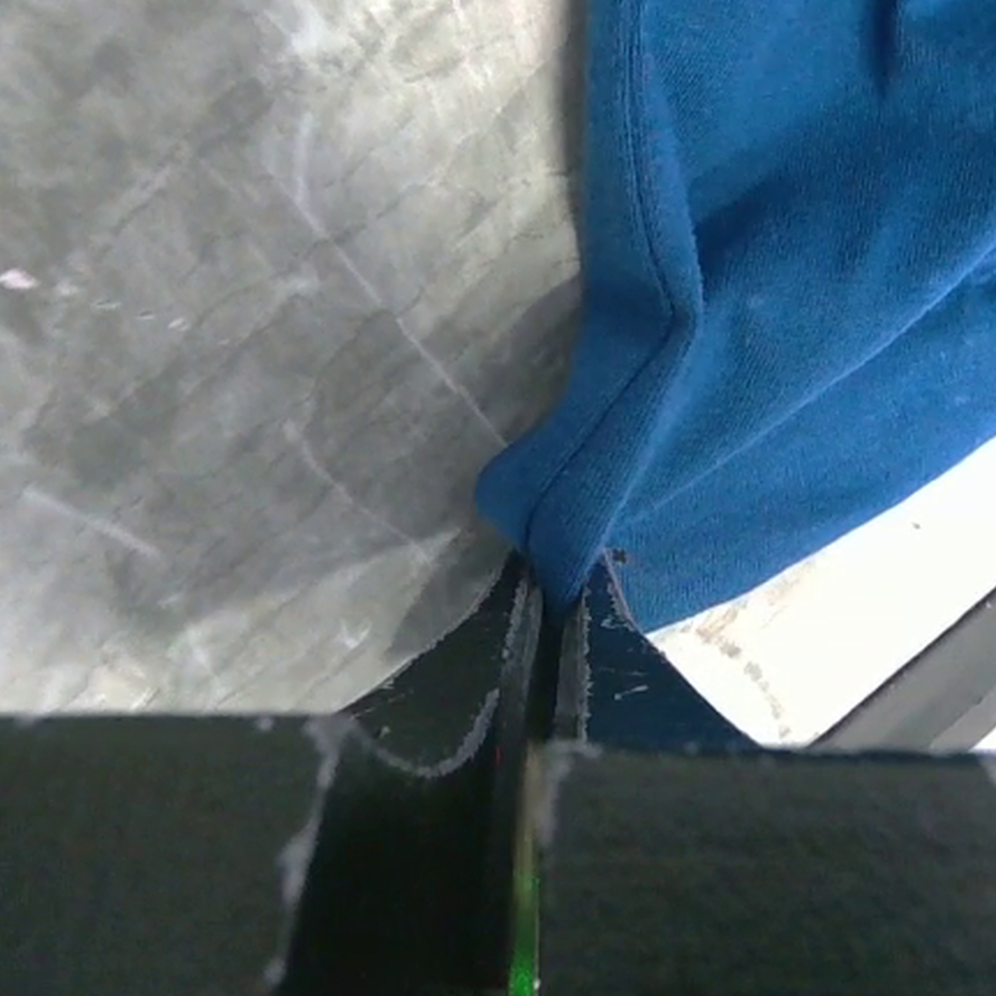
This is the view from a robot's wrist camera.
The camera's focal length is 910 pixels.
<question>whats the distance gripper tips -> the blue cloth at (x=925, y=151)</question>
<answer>88 millimetres.</answer>
